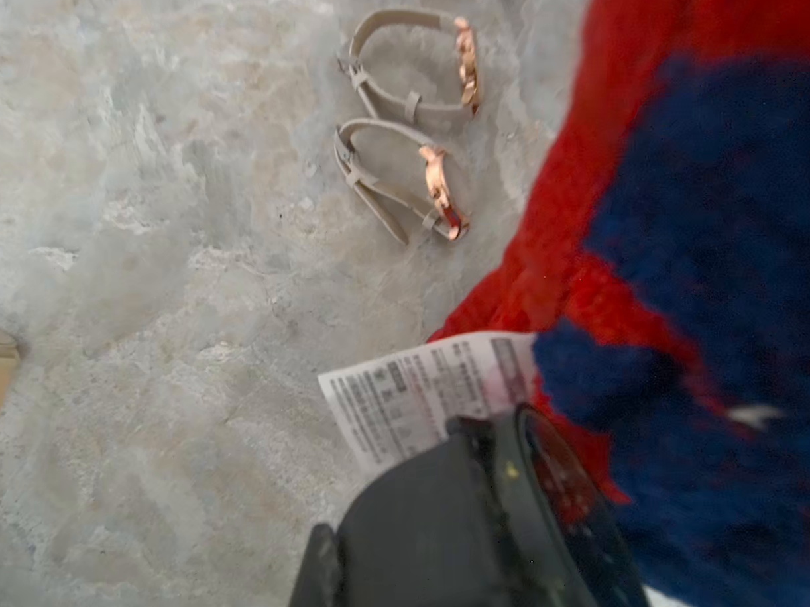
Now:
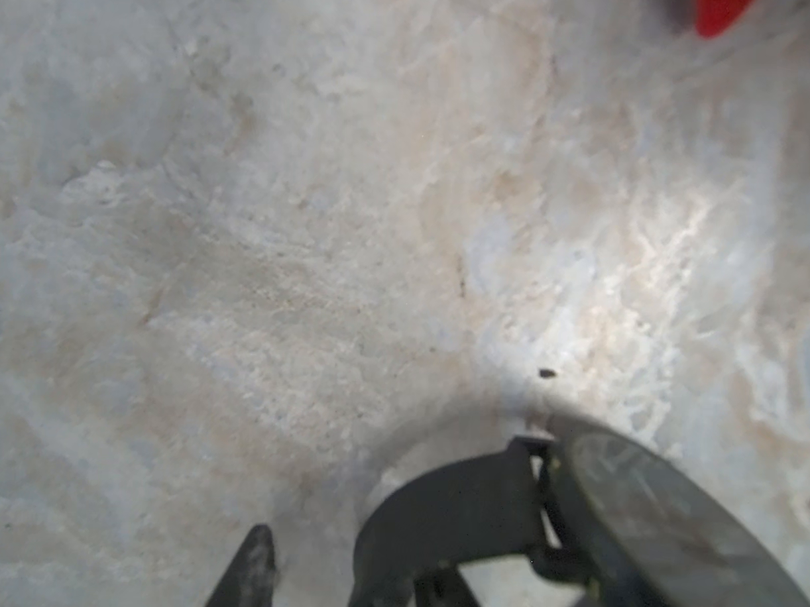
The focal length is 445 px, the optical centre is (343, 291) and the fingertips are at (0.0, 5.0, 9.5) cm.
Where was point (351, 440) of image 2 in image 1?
[324, 498]
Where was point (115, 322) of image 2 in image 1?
[209, 421]
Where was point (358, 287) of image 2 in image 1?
[336, 412]
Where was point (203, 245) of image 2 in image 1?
[263, 385]
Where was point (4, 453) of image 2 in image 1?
[118, 499]
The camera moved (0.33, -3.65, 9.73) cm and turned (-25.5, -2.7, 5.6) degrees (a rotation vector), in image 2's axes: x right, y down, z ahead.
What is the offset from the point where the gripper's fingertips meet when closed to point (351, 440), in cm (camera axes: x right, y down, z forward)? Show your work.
Same point in image 1: (324, 498)
Lens distortion: small, but non-square pixels can throw off triangulation
Depth ≈ 9.4 cm
Right of the camera ≈ 0.2 cm
Down from the camera ≈ 3.0 cm
Offset = (right, down, depth) - fingertips = (0.2, 3.0, 9.4) - (0.0, 5.0, 9.5) = (0.2, -2.0, -0.1) cm
Between the fingers? no
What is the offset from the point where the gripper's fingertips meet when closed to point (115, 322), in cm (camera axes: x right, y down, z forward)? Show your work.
Same point in image 1: (209, 421)
Lens distortion: small
Without the rotation = (209, 421) rotated by (25.5, 2.7, -5.6) degrees = (239, 230)
Shift in x = 239 - 115 = 124 px
Pixels from centre = 239 - 343 = -104 px
Depth = (focal length × move right - pixels from centre × move ahead) / shift = (445 × 0.33 - (-104) × 9.73) / 124 = (146.85 - (-1011.92)) / 124 = 1158.77 / 124 = 9.3 cm
Right of the camera = (x - centre x) × depth / focal length = (115 - 343) × 9.3 / 445 = -4.8 cm
Down from the camera = (y - centre y) × depth / focal length = (322 - 291) × 9.3 / 445 = 0.6 cm
Offset = (right, down, depth) - fingertips = (-4.8, 0.6, 9.3) - (0.0, 5.0, 9.5) = (-4.8, -4.4, -0.2) cm
Between the fingers? no
